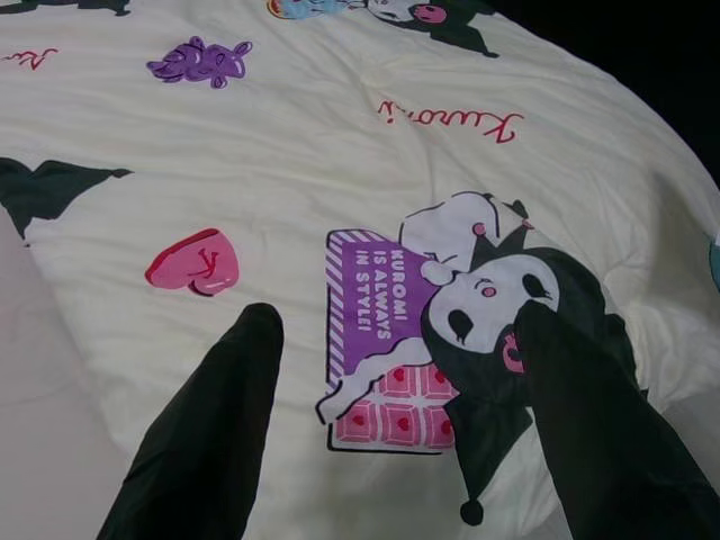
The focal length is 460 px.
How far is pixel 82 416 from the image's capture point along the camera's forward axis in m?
0.349

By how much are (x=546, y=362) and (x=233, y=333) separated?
0.064m

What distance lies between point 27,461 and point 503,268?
0.381m

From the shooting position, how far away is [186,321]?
32.9 centimetres

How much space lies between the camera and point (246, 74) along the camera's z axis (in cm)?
49.0

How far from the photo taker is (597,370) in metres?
0.080

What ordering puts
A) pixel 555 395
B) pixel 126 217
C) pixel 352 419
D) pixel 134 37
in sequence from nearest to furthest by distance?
pixel 555 395, pixel 352 419, pixel 126 217, pixel 134 37

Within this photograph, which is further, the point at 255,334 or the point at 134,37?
the point at 134,37

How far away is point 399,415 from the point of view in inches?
11.87

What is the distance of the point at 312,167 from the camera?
0.413 metres

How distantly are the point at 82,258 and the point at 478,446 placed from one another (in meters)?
0.337

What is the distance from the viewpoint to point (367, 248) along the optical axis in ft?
1.184

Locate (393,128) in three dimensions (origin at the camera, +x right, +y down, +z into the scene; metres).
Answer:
(0.026, -0.133, 0.431)

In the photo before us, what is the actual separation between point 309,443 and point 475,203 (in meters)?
0.224

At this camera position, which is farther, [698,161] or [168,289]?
[698,161]

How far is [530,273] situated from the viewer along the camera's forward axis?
348 millimetres

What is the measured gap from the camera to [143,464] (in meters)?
0.065

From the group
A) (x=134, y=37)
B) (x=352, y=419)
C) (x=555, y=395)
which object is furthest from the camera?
(x=134, y=37)

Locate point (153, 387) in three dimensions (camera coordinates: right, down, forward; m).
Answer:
(-0.139, 0.077, 0.301)

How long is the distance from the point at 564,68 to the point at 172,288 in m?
0.456

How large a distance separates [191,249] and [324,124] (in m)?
0.174

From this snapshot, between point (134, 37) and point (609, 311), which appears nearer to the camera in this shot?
point (609, 311)

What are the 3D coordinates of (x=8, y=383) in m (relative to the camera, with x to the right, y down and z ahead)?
(-0.286, 0.090, 0.367)
